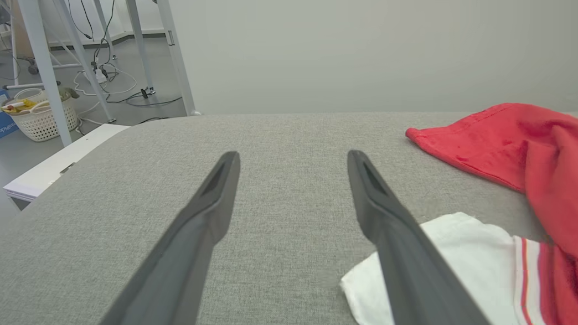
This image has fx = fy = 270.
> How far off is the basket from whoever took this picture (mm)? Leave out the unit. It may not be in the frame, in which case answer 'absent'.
1072
